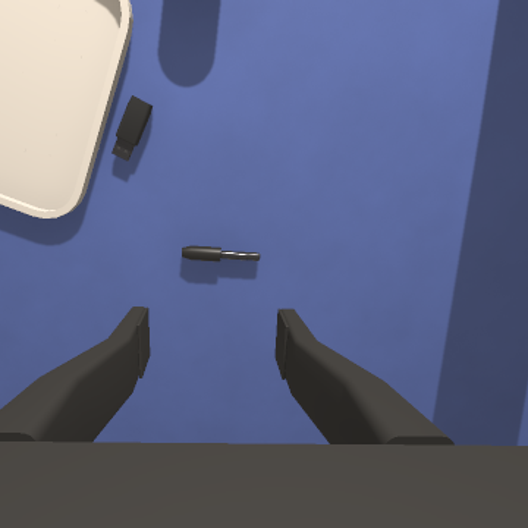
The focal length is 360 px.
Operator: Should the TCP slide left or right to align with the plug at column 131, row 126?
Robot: Left
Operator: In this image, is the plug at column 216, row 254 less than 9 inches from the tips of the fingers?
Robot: Yep
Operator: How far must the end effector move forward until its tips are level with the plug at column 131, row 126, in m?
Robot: Approx. 0.129 meters
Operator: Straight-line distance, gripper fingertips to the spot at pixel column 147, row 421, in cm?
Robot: Approx. 22.4 centimeters
